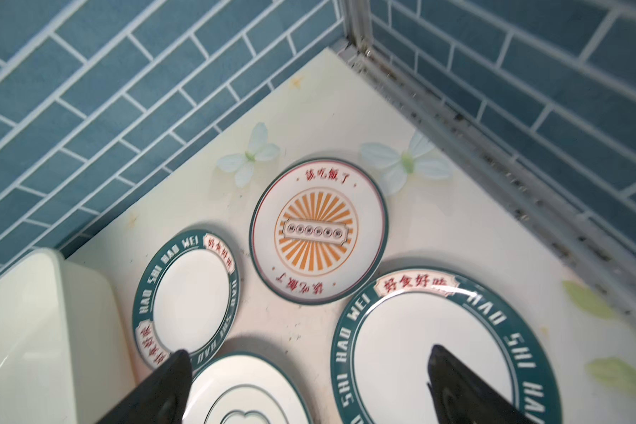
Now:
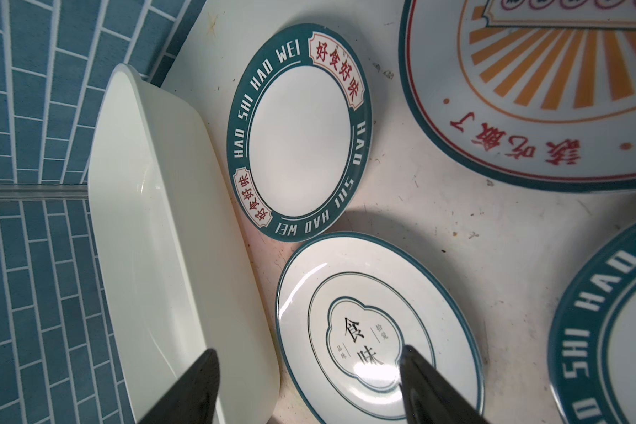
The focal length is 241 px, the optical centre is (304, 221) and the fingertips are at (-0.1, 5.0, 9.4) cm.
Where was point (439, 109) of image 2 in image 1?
[271, 272]
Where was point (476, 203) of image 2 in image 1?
[296, 318]
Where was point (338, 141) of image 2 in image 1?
[220, 294]
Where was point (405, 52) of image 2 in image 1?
[252, 246]
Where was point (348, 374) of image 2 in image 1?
out of view
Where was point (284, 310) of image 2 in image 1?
out of view
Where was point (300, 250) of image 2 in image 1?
[194, 378]
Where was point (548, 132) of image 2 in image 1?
[312, 280]
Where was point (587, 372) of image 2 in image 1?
[352, 399]
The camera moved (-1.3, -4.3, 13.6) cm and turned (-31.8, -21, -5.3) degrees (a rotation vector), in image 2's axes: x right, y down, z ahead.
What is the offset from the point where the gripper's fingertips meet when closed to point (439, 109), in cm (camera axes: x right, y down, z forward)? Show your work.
In image 1: (271, 272)
Lens distortion: small
With the camera's turn undone = (271, 272) rotated by (31.8, 21, 5.3) degrees = (365, 133)
Disparity in x = 365 − 439 = -74 px
Pixels from centre = 365 − 304 = 61 px
Depth = (focal length × move right − pixels from centre × move ahead) / disparity = (241 × (-1.3) − 61 × 13.6) / (-74) = (-313.3 − 829.6) / (-74) = -1142.9 / (-74) = 15.4 cm
Right of the camera ≈ 8.6 cm
Down from the camera ≈ -6.7 cm
Offset = (right, down, depth) − fingertips = (8.6, -6.7, 15.4) − (-0.1, 5.0, 9.4) = (8.7, -11.7, 6.0) cm
Between the fingers? no
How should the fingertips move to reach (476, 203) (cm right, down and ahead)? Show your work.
In image 1: (296, 318)
Lens distortion: small
With the camera's turn undone = (296, 318) rotated by (31.8, 21, 5.3) degrees = (385, 182)
Disparity in x = 385 − 476 = -91 px
Pixels from centre = 385 − 304 = 81 px
Depth = (focal length × move right − pixels from centre × move ahead) / disparity = (241 × (-1.3) − 81 × 13.6) / (-91) = (-313.3 − 1101.6) / (-91) = -1414.9 / (-91) = 15.5 cm
Right of the camera = (x − centre x) × depth / focal length = (476 − 304) × 15.5 / 241 = 11.1 cm
Down from the camera = (y − centre y) × depth / focal length = (203 − 221) × 15.5 / 241 = -1.2 cm
Offset = (right, down, depth) − fingertips = (11.1, -1.2, 15.5) − (-0.1, 5.0, 9.4) = (11.2, -6.2, 6.1) cm
Between the fingers? no
